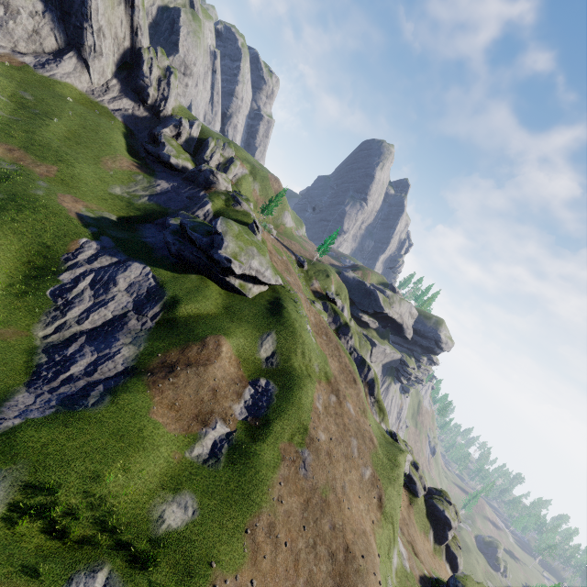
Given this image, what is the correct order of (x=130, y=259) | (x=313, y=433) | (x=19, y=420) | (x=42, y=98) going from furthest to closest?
1. (x=42, y=98)
2. (x=130, y=259)
3. (x=313, y=433)
4. (x=19, y=420)

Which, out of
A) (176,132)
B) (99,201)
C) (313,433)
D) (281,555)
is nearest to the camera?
(281,555)

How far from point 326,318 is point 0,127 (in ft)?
180

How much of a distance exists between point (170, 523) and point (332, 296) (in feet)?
156

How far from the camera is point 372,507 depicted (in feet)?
87.1

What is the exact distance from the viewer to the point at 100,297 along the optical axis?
29.8m

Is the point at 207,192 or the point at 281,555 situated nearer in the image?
the point at 281,555

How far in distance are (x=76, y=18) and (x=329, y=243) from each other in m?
62.1

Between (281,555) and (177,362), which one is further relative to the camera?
(177,362)

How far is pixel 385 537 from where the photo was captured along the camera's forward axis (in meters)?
25.8

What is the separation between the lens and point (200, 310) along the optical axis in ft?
107

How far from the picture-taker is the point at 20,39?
50.7 m

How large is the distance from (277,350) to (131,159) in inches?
1838

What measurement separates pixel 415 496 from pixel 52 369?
4902 cm

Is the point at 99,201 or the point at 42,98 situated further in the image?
the point at 42,98

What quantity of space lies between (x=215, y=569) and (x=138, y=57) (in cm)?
8153

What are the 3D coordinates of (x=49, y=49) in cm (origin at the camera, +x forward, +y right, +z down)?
(5312, -4408, -4408)

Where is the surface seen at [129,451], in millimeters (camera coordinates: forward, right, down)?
(17906, -9988, 9653)

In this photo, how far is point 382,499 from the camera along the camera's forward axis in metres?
27.6

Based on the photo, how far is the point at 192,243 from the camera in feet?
124

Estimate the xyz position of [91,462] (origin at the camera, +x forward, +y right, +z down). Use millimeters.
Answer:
(16344, -11262, 9423)

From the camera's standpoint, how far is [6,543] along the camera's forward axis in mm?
12273

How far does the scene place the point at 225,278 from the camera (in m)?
37.9
